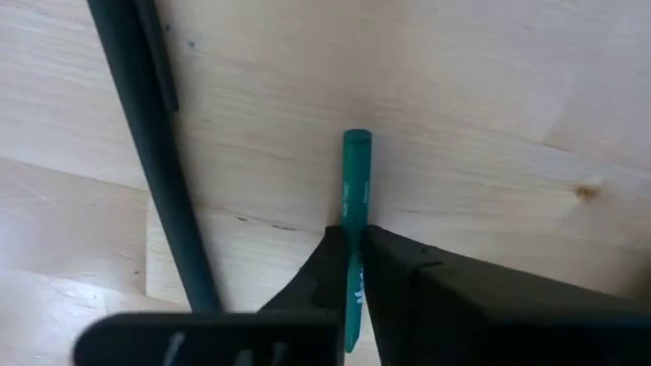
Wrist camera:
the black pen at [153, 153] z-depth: 3.5 inches
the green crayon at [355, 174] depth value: 3.6 inches
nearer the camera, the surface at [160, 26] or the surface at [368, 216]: the surface at [160, 26]
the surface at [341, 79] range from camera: 3.3 inches
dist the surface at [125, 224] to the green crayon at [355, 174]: 3.1 inches
